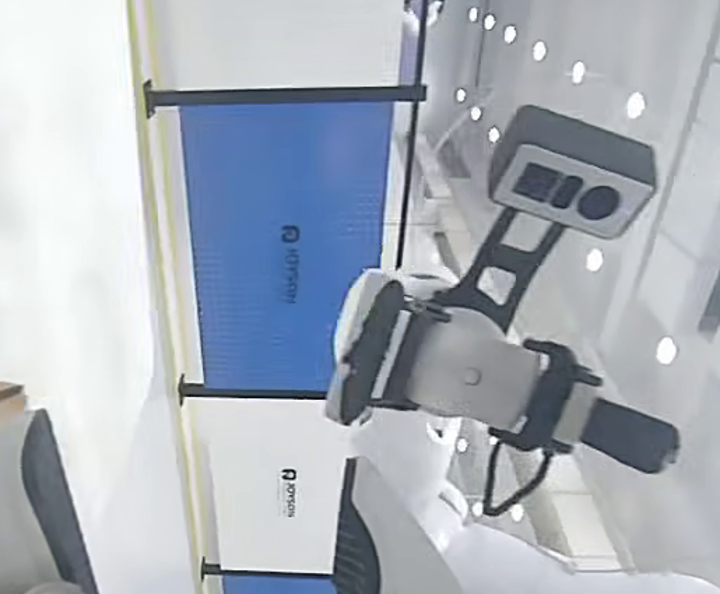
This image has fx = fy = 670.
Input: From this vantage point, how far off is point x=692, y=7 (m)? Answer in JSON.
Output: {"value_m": 6.086}
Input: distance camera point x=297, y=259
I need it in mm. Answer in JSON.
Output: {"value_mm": 3320}
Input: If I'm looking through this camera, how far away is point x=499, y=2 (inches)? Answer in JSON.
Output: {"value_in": 291.4}
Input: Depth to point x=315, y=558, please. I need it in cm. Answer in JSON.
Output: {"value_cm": 395.2}
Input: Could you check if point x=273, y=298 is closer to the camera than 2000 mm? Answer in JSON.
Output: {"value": false}
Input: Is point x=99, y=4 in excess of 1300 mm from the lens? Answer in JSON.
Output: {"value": false}
